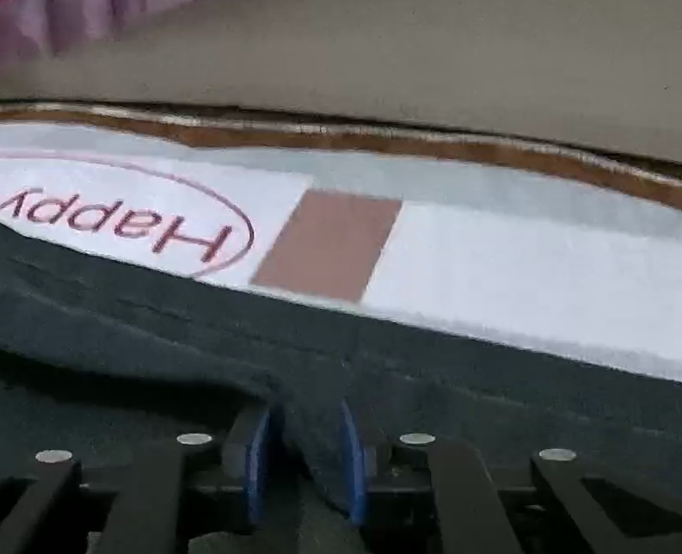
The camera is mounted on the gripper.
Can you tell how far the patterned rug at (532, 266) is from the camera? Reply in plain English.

The camera is 24.1 cm from the patterned rug at (532, 266).

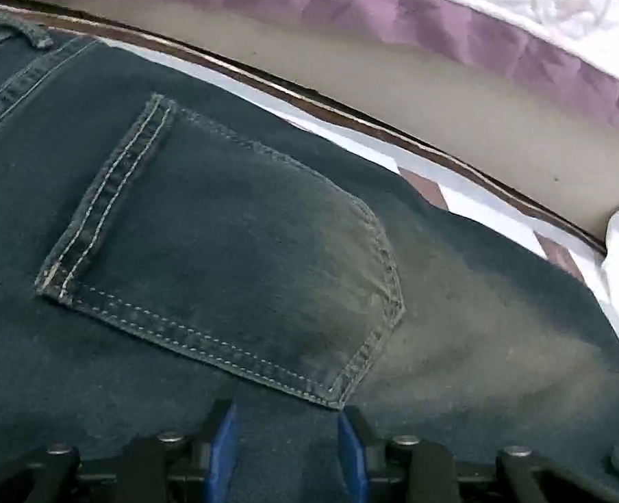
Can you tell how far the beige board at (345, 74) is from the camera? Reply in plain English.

The camera is 41.5 cm from the beige board at (345, 74).

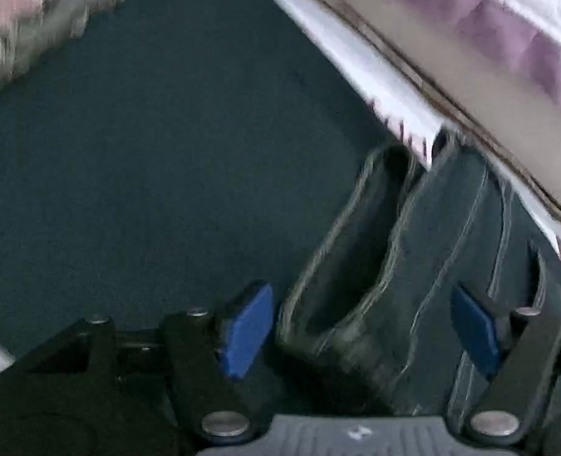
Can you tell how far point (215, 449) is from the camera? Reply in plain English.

The camera is 6.1 cm from point (215, 449).

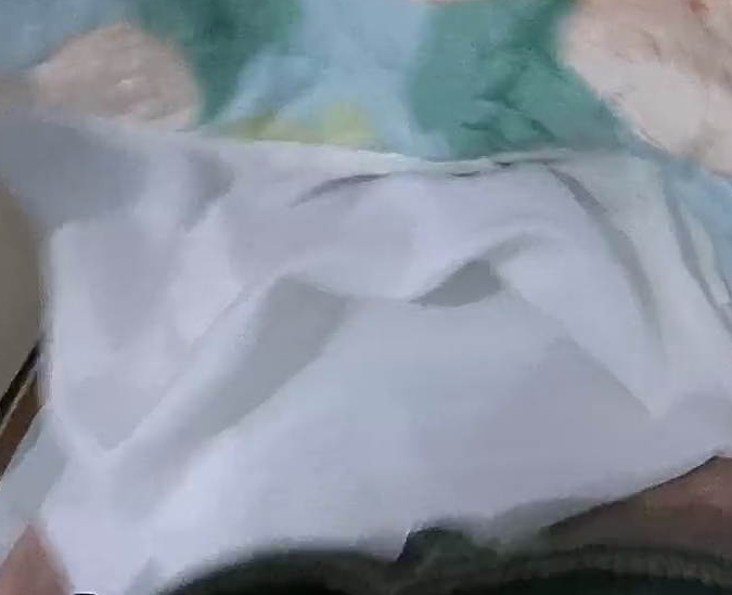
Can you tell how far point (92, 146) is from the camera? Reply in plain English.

The camera is 24.3 cm from point (92, 146).

